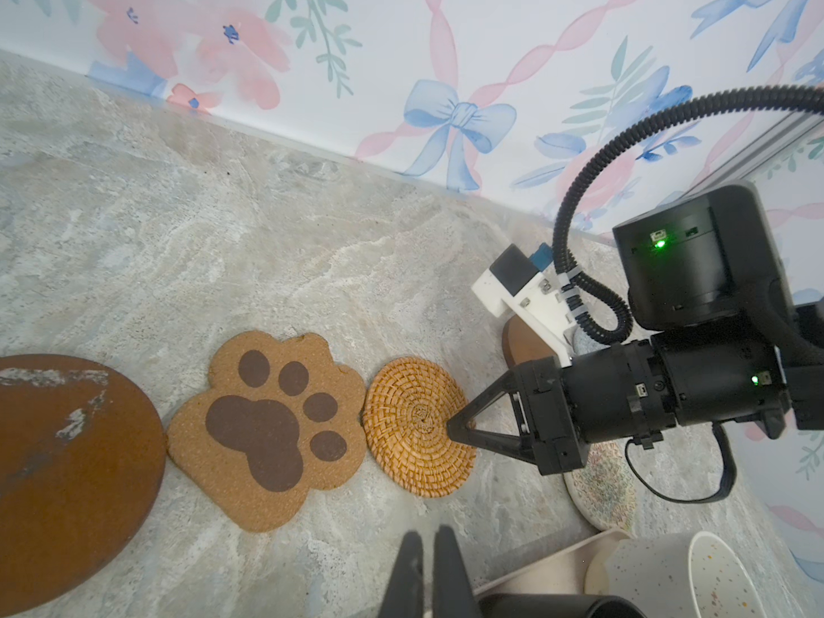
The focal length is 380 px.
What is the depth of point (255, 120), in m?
0.376
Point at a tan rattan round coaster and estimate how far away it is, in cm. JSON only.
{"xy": [414, 396], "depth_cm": 31.2}
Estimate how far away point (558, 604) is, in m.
0.213
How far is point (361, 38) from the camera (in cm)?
34.4
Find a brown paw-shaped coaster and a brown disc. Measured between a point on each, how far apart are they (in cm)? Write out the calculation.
Brown paw-shaped coaster: at (267, 438), depth ≈ 23.9 cm
Brown disc: at (26, 443), depth ≈ 17.8 cm
Gap across the image ≈ 9.0 cm
Depth gap = 23.9 - 17.8 = 6.1 cm
Straight-line distance = √(gap across the image² + depth gap²) = √(9.0² + 6.1²) = 10.9 cm
